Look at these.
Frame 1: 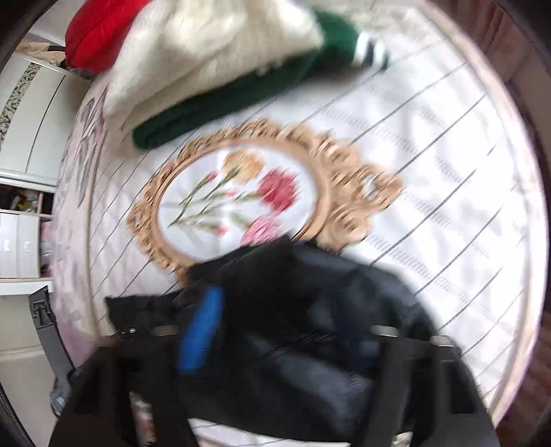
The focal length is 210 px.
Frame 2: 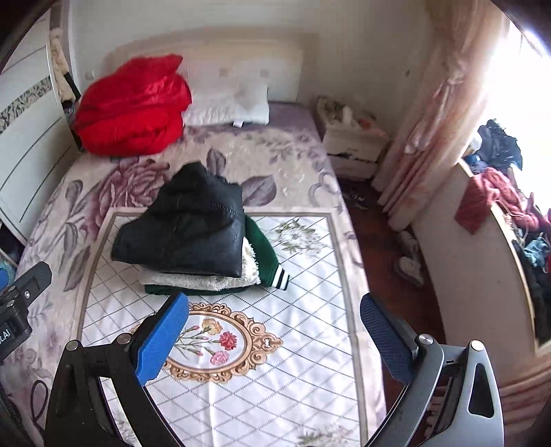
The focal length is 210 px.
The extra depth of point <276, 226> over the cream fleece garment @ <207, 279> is twenty-three centimetres.
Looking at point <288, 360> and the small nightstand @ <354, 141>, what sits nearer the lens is point <288, 360>.
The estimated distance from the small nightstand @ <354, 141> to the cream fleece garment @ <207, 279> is one hundred eighteen centimetres.
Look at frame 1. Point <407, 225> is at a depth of eighteen centimetres.
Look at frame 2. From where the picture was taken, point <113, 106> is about fifty-seven centimetres away.
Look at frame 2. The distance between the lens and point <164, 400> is thirty-five centimetres.
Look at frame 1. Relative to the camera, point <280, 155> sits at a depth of twenty-three centimetres.
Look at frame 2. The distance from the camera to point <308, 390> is forty-one centimetres.
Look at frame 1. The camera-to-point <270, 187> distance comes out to twenty-three centimetres.
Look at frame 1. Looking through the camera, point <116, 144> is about forty centimetres away.
